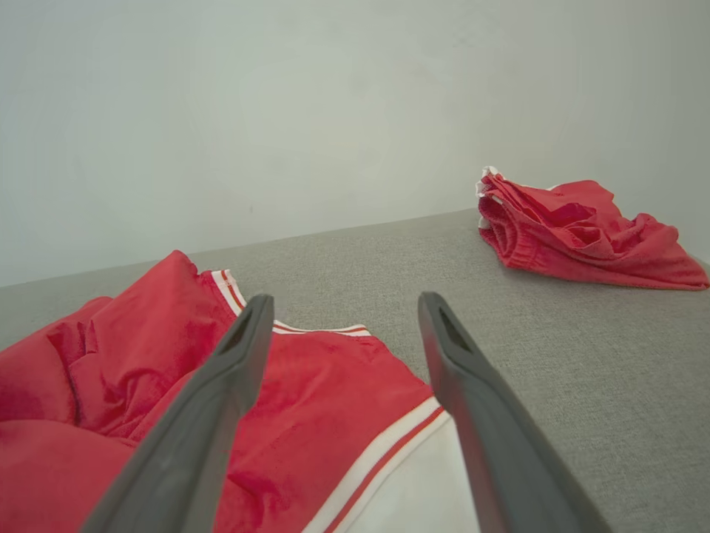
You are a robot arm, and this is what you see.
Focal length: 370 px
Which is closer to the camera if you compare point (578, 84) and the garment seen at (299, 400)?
garment seen at (299, 400)
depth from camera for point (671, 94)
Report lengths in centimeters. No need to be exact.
60
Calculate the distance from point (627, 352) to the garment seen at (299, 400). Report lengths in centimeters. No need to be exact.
22
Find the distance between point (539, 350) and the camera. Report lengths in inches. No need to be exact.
9
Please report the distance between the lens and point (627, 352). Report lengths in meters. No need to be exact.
0.23
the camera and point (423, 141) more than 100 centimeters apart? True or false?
False.
